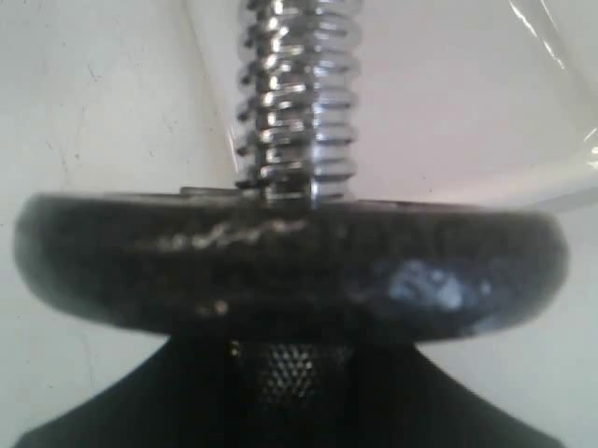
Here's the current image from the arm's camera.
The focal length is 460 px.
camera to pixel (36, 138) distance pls about 20.3 cm
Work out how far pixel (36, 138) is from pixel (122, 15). about 8.1 cm
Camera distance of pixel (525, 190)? about 23.2 cm
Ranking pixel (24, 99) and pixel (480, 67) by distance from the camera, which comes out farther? pixel (480, 67)
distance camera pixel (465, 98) about 25.2 cm
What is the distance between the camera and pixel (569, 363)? about 20.0 cm
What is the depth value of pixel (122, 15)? about 23.8 cm
